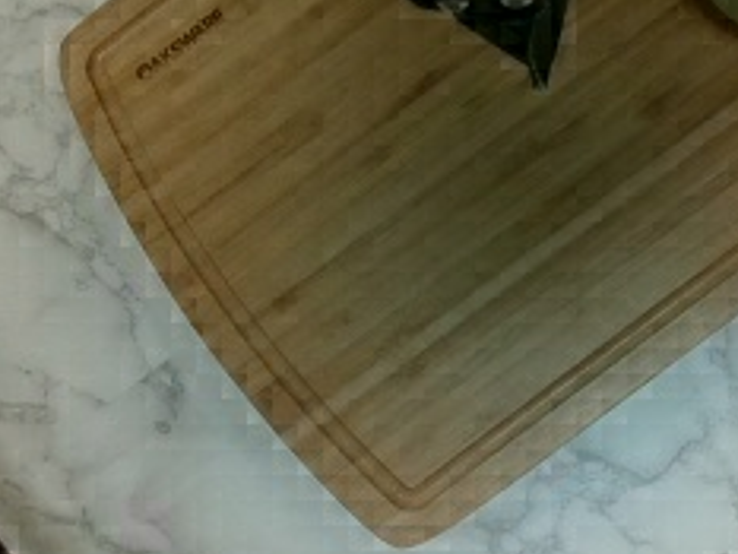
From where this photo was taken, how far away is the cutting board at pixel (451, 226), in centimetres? 43.9
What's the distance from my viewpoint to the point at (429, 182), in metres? 0.444
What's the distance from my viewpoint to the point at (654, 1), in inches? 16.8
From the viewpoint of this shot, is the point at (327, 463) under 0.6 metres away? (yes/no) Yes.
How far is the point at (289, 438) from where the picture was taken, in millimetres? 447
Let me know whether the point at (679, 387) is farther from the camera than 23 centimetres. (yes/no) Yes.
